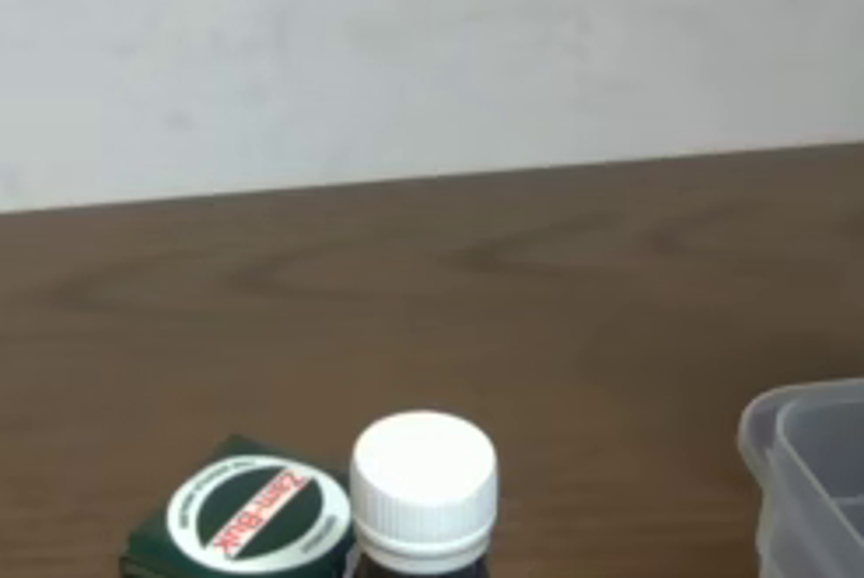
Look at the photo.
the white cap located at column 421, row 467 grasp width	1.1 inches
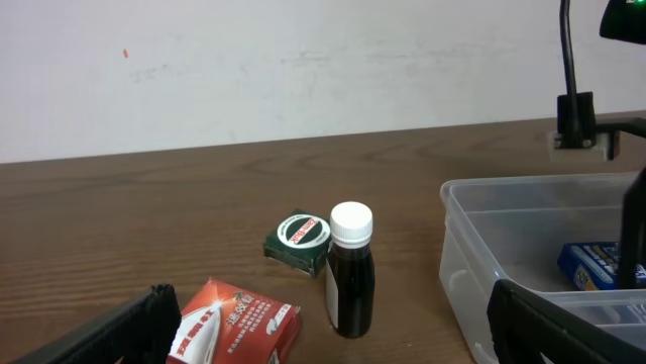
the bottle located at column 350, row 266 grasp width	1.4 inches
